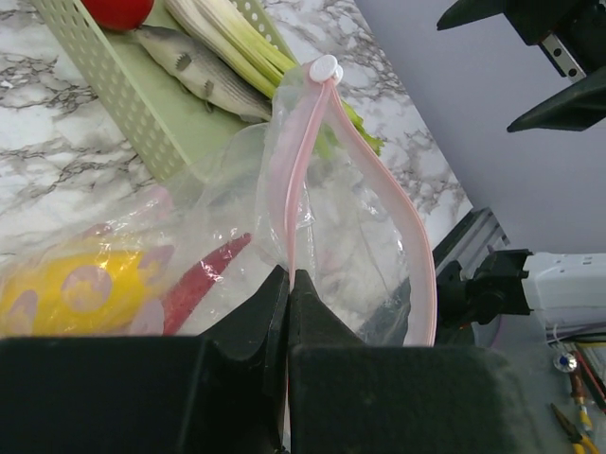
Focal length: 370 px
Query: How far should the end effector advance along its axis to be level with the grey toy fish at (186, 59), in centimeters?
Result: 31.8 cm along the approach axis.
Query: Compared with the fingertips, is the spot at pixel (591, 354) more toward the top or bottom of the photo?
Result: The spot at pixel (591, 354) is nearer the bottom of the photo than the fingertips.
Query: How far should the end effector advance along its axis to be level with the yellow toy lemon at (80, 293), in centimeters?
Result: 4.8 cm along the approach axis.
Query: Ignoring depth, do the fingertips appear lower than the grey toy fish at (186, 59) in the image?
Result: Yes.
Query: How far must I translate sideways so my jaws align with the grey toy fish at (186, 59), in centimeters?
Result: Probably 12.3 cm left.
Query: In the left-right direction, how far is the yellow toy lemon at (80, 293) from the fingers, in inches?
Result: About 5.8 in left, I think.
